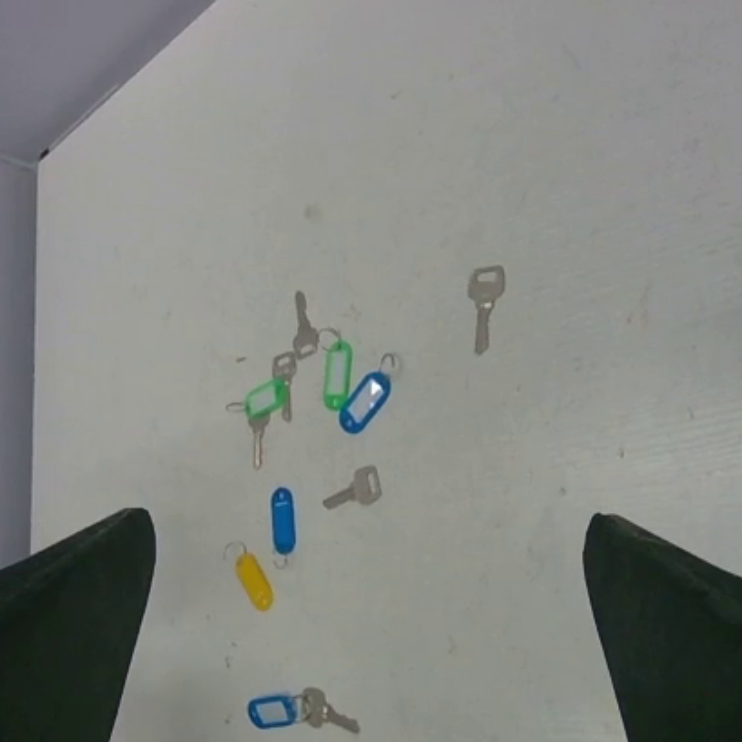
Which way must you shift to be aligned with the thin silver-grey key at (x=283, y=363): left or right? From what I can see, left.
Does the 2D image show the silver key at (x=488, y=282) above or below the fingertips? In the 2D image, the silver key at (x=488, y=282) is above the fingertips.
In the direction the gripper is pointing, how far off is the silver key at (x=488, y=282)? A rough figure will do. 26 cm or so.
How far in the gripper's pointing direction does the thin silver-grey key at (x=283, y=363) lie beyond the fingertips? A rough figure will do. It's 31 cm.
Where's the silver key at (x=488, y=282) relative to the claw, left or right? I'd say right.
